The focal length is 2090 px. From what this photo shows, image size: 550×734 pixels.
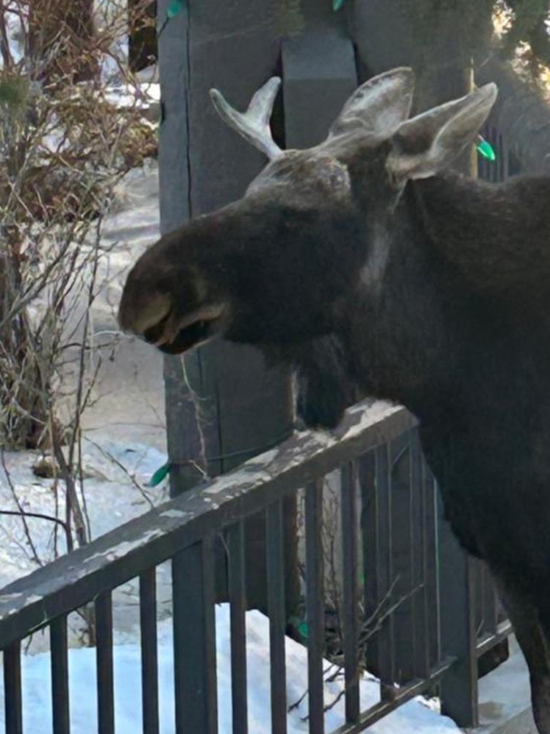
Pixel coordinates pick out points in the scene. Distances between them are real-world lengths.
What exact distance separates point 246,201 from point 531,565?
3.45 feet

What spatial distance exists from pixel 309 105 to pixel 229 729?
1.80 metres

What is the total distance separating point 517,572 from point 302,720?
3.59 ft

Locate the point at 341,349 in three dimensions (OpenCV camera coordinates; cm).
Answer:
(15, -4, 461)

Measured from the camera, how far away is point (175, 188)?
6.30m

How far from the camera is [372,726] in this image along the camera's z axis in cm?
562

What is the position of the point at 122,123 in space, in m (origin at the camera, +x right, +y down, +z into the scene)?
(-0.63, -1.01, 8.61)

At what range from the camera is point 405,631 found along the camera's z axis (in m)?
6.16

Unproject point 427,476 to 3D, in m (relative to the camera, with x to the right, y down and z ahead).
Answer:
(0.43, 0.31, 5.93)

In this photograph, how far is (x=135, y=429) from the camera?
969 cm

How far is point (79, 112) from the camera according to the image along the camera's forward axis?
9.53 meters

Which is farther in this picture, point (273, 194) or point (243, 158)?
point (243, 158)

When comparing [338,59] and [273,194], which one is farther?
[338,59]

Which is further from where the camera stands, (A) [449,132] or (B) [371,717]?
(B) [371,717]

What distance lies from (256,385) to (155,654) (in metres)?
1.71

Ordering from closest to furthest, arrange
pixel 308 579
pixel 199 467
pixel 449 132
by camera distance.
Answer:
pixel 449 132 < pixel 308 579 < pixel 199 467

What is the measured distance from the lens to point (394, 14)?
608 centimetres

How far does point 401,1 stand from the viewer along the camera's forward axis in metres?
5.91

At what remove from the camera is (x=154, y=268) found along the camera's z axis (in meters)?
4.16

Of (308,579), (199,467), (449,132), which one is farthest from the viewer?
(199,467)

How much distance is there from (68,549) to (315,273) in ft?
11.5

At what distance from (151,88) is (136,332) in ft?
30.0

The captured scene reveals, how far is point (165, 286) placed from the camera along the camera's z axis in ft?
13.7
